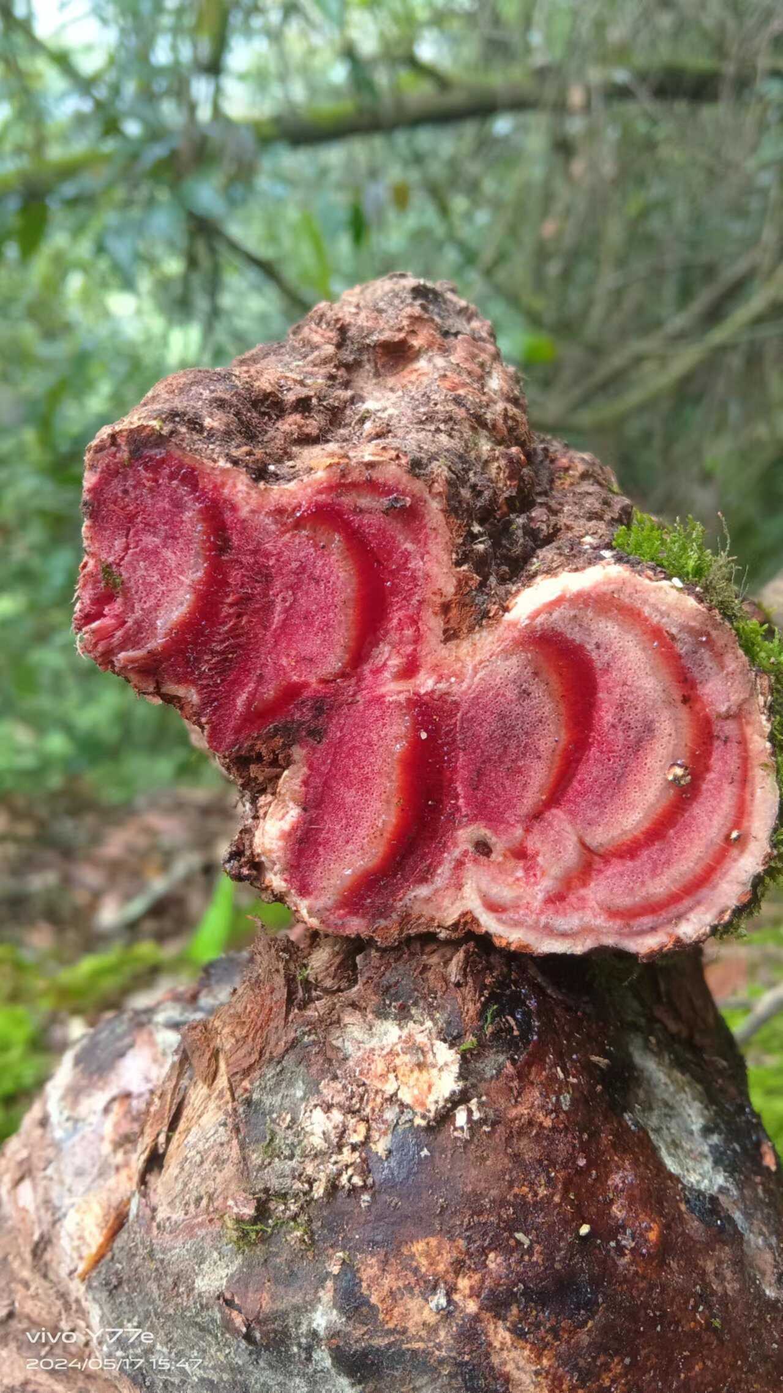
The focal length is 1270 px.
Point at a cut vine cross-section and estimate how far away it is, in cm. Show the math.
Pixel: (422, 645)
Endpoints: (155, 389), (723, 918)
Size in pixels = √((723 − 155)² + (918 − 389)²) = 776 px
Actual size ≈ 13.6 cm
Depth = focal length × actual size ÷ size in pixels = 1270 × 13.6 ÷ 776 = 22.3 cm
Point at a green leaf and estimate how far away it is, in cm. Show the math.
Pixel: (213, 925)
Endpoints: (198, 964), (230, 880)
Size in pixels = √((230 − 198)² + (964 − 880)²) = 90 px
Actual size ≈ 3.3 cm
Depth = focal length × actual size ÷ size in pixels = 1270 × 3.3 ÷ 90 = 46.6 cm
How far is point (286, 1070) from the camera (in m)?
0.235
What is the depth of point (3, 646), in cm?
60.6
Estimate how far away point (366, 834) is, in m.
0.226
